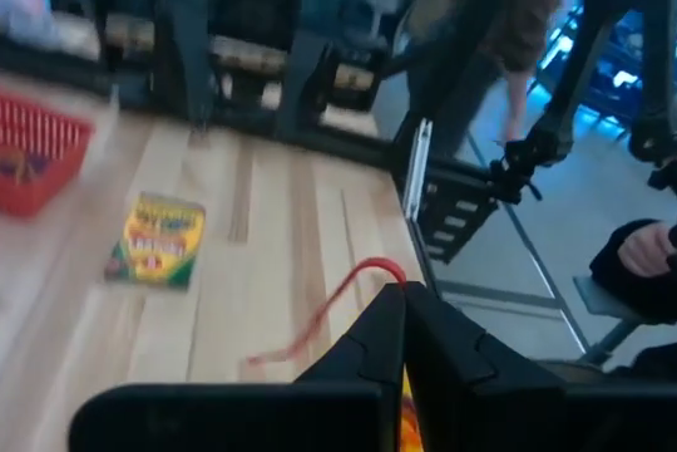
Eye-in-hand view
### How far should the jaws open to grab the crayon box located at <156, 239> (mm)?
72

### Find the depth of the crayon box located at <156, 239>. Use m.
0.405

